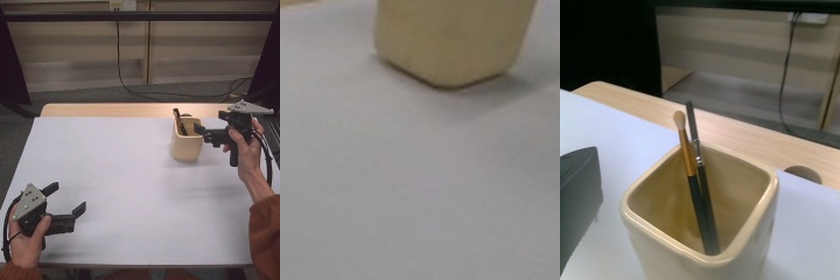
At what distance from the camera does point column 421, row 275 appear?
Depth: 0.262 m.
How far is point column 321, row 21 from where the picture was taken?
0.515 m or so.
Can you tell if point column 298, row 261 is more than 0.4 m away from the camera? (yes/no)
no
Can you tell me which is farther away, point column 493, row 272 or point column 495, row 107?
That's point column 495, row 107.
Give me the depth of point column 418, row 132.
It's roughly 0.375 m from the lens.
